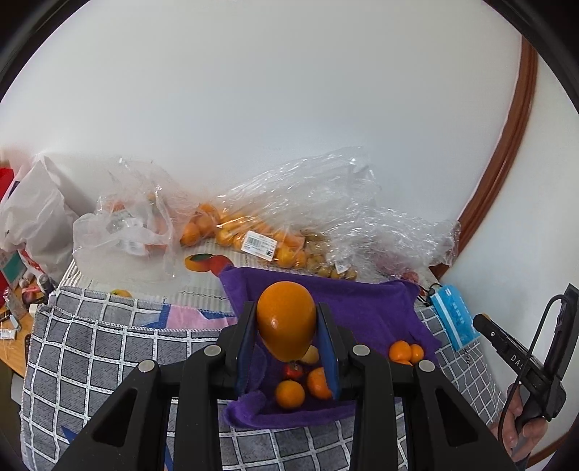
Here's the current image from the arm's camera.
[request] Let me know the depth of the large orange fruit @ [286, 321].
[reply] Depth: 9.9 centimetres.
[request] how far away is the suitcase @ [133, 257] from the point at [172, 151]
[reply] No suitcase in view, so I can't say.
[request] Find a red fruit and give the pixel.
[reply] [292, 370]
